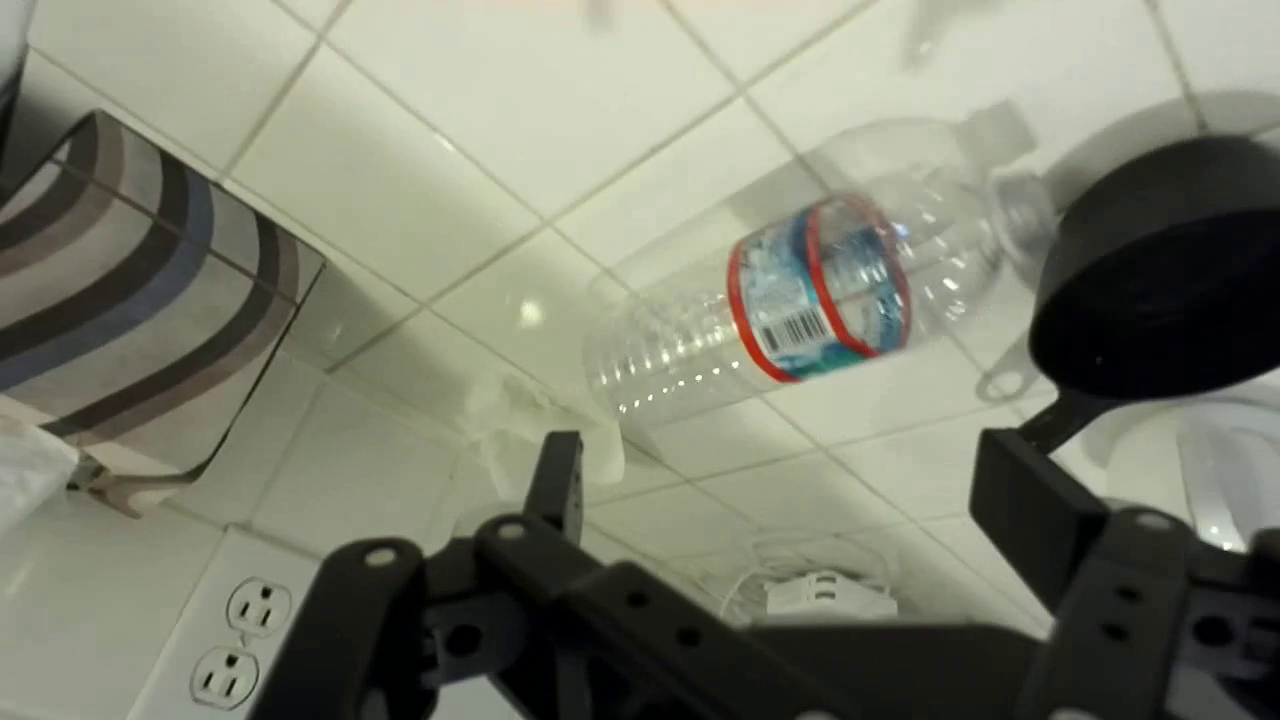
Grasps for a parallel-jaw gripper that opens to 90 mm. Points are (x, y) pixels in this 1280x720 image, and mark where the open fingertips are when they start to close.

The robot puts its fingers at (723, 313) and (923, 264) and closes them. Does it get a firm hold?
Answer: Yes

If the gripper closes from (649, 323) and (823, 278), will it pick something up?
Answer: No

